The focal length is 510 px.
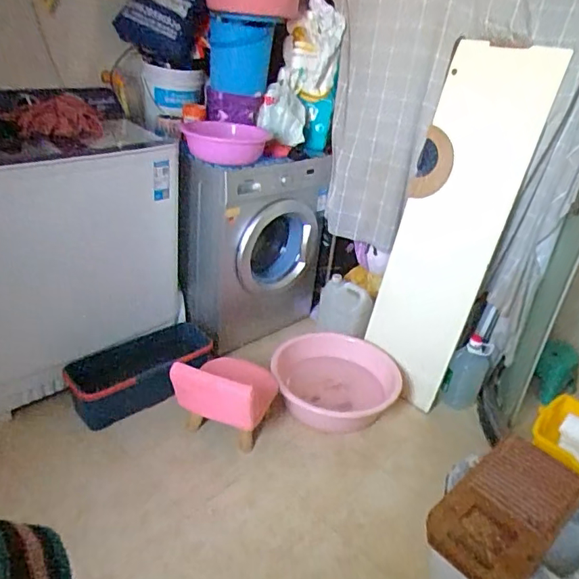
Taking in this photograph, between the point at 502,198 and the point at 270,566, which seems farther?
the point at 502,198

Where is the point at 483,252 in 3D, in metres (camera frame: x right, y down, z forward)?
(0.737, -0.140, 1.921)

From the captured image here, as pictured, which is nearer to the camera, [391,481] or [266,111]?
[391,481]

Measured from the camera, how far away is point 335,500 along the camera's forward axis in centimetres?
161.1

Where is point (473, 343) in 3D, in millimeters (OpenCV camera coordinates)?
(713, 208, 1959)

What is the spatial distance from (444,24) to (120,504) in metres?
1.91

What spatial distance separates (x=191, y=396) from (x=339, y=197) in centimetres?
105.2

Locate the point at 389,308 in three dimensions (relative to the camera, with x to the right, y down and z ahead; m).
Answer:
(0.423, 0.079, 2.149)

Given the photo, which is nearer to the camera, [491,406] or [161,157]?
[161,157]

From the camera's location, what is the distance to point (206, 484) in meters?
1.56

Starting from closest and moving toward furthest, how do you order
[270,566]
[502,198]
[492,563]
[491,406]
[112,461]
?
1. [492,563]
2. [270,566]
3. [112,461]
4. [502,198]
5. [491,406]

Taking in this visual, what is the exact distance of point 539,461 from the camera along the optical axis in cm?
120.7

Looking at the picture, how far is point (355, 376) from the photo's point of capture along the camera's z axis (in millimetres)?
2001

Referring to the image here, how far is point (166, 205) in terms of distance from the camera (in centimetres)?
183.9

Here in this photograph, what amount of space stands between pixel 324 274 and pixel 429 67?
38.59 inches

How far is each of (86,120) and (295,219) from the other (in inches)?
33.90

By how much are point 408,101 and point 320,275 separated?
0.86 meters

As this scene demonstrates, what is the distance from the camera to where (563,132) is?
1.58 m

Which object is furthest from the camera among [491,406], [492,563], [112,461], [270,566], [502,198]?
[491,406]

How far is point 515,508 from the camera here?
1091mm

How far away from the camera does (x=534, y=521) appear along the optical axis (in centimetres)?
106.6

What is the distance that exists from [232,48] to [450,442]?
63.37 inches

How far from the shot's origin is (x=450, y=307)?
2.04m
